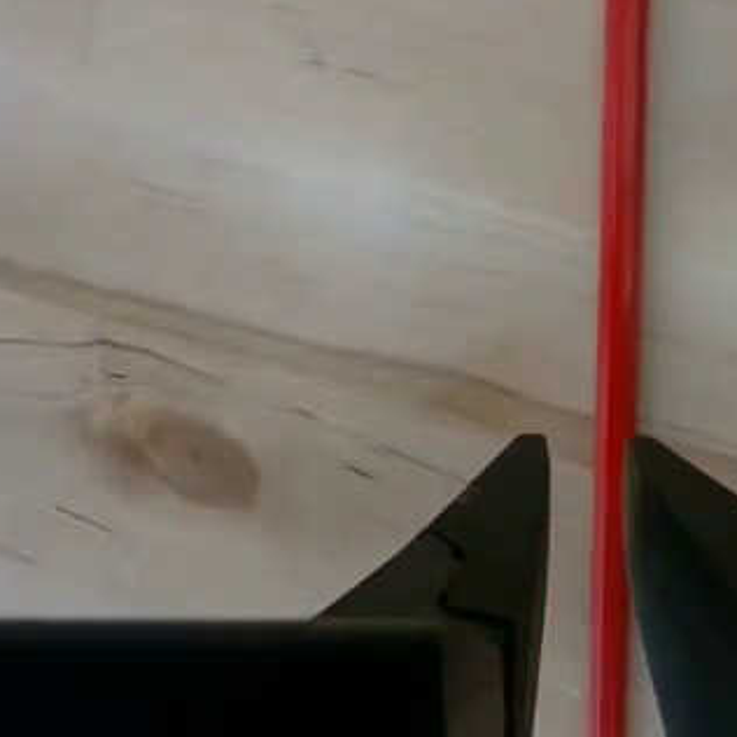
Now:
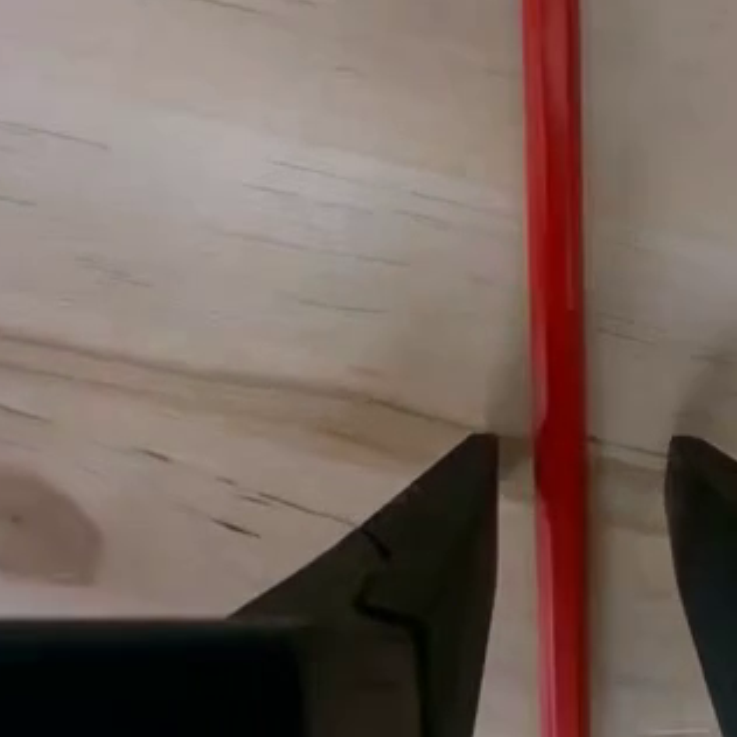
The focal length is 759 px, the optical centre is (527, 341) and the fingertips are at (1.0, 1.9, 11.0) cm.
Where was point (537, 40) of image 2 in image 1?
[614, 121]
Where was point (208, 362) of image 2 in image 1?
[348, 344]
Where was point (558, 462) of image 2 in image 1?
[614, 434]
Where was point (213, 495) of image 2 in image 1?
[345, 446]
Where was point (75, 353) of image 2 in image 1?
[250, 332]
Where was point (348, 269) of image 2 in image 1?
[460, 279]
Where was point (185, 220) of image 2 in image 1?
[338, 236]
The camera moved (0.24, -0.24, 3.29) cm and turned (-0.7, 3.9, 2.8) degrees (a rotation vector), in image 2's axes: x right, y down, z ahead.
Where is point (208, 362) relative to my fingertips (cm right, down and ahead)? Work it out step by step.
Same point in image 1: (348, 344)
Lens distortion: small
Corrected for the turn = (348, 344) rotated by (0.7, -3.9, -2.8) degrees = (293, 345)
Shift in x = 293 − 208 = 85 px
Pixels from centre = 293 − 527 = -234 px
Depth = (focal length × move right − pixels from centre × move ahead) / shift = (759 × 0.24 − (-234) × 3.29) / 85 = (182.16 − (-769.86)) / 85 = 952.02 / 85 = 11.2 cm
Right of the camera = (x − centre x) × depth / focal length = (208 − 527) × 11.2 / 759 = -4.7 cm
Down from the camera = (y − centre y) × depth / focal length = (362 − 341) × 11.2 / 759 = 0.3 cm
Offset = (right, down, depth) − fingertips = (-4.7, 0.3, 11.2) − (1.0, 1.9, 11.0) = (-5.7, -1.6, 0.2) cm
Between the fingers? no
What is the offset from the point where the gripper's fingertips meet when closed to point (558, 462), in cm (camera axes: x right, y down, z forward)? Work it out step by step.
Same point in image 1: (614, 434)
Lens distortion: small
Corrected for the turn = (614, 434) rotated by (0.7, -3.9, -2.8) degrees = (566, 421)
Shift in y = 421 − 462 = -41 px
Pixels from centre = 421 − 341 = 80 px
Depth = (focal length × move down − pixels from centre × move ahead) / shift = (759 × (-0.24) − 80 × 3.29) / (-41) = (-182.16 − 263.2) / (-41) = -445.36 / (-41) = 10.9 cm
Right of the camera = (x − centre x) × depth / focal length = (558 − 527) × 10.9 / 759 = 0.4 cm
Down from the camera = (y − centre y) × depth / focal length = (462 − 341) × 10.9 / 759 = 1.7 cm
Offset = (right, down, depth) − fingertips = (0.4, 1.7, 10.9) − (1.0, 1.9, 11.0) = (-0.6, -0.2, -0.1) cm
Between the fingers? yes
